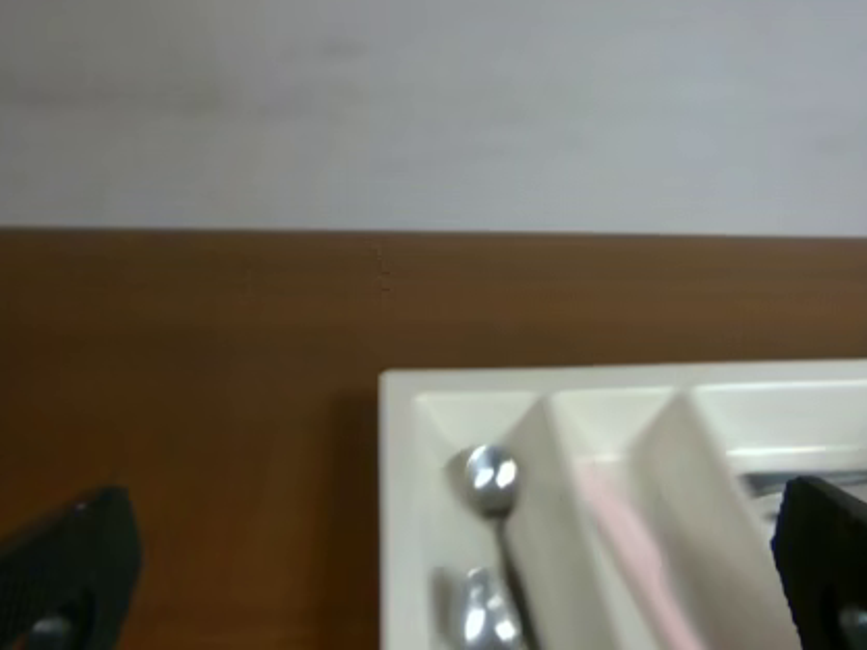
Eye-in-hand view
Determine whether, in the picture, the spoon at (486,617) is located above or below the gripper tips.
below

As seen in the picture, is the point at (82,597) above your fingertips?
no

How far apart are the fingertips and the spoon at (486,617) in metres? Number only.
0.232

